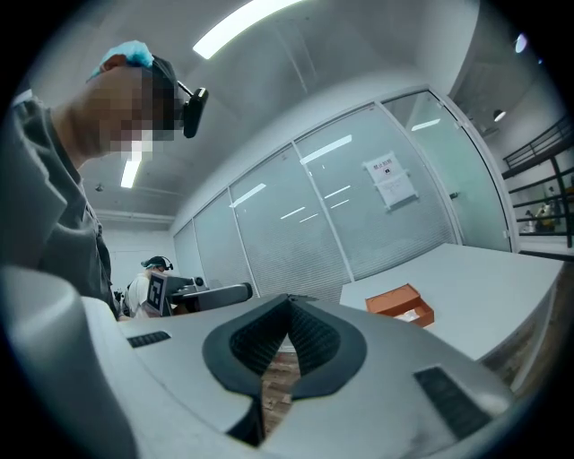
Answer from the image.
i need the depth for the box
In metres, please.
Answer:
0.44
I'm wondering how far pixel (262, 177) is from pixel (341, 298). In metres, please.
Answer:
1.52
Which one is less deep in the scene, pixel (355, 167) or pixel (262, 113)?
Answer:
pixel (355, 167)
